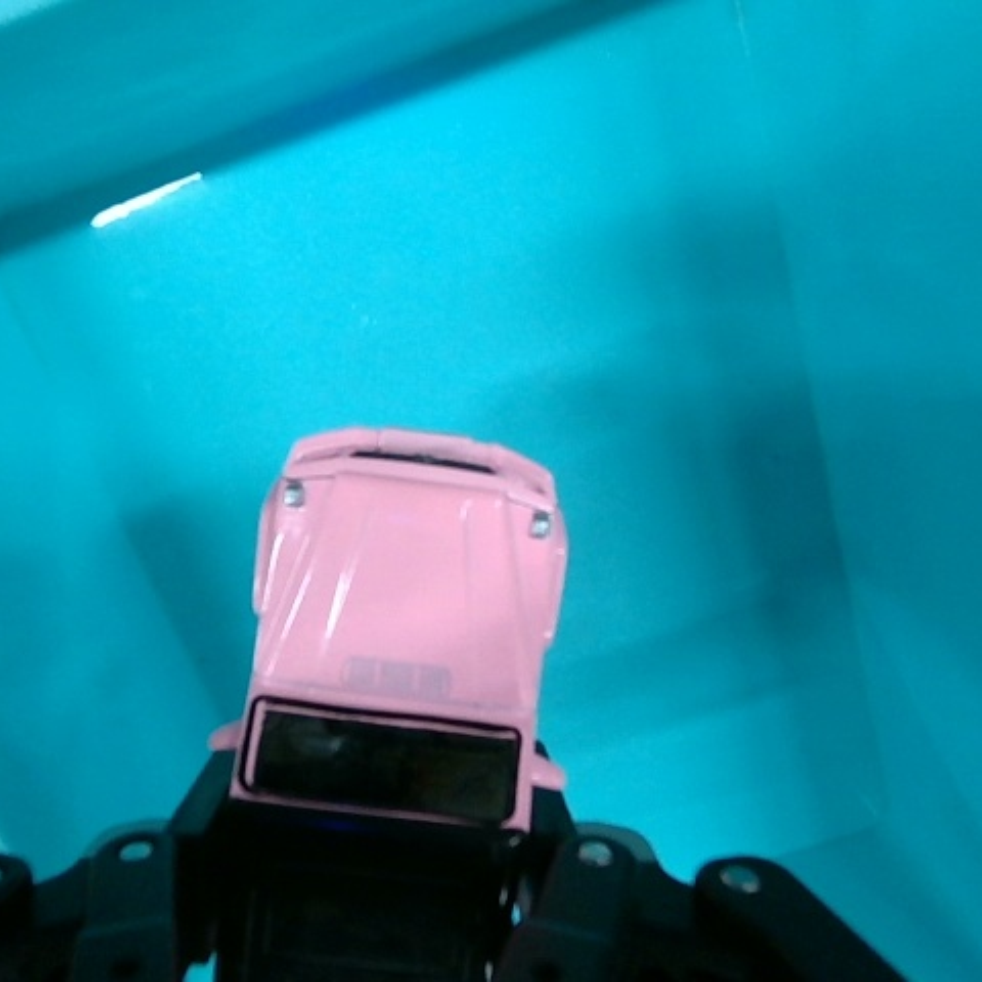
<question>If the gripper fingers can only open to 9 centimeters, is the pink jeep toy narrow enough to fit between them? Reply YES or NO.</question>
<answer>YES.</answer>
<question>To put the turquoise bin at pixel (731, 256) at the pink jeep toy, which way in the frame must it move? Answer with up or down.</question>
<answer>Down.</answer>
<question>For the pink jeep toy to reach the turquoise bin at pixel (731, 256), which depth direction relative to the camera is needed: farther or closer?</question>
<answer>Farther.</answer>
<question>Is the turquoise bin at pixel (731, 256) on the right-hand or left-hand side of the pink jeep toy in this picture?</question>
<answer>Right.</answer>
